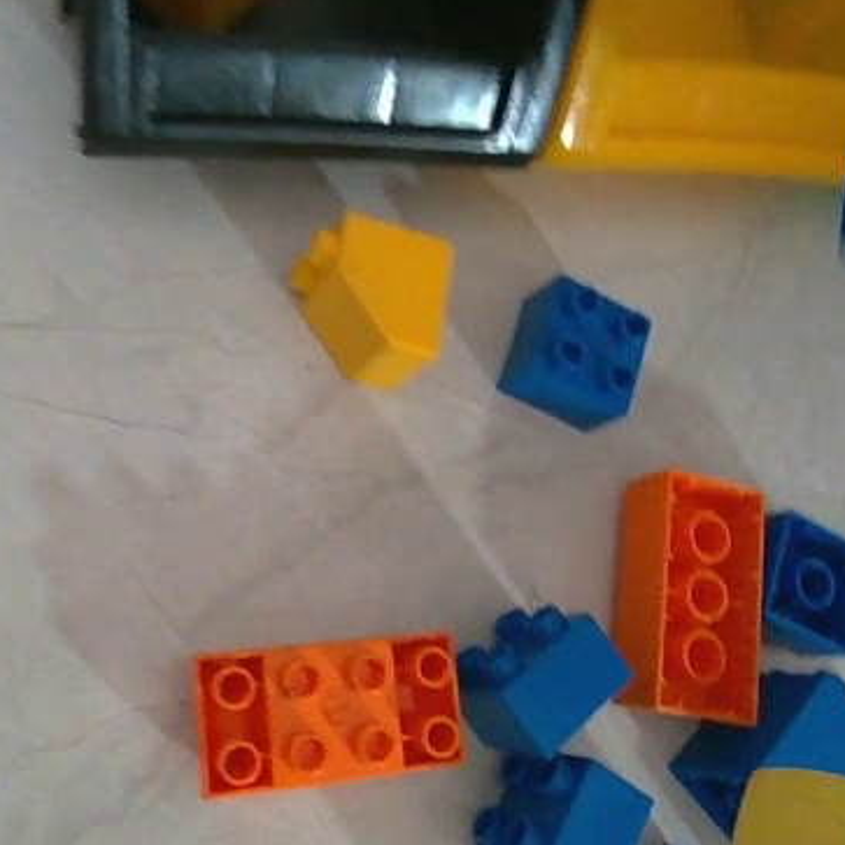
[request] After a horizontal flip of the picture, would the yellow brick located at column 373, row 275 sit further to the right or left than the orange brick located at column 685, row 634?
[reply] right
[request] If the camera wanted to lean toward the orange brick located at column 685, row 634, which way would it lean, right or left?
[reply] right
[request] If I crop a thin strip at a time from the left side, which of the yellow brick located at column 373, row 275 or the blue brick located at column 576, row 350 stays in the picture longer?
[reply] the blue brick
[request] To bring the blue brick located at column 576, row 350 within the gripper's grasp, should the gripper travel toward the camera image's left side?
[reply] no
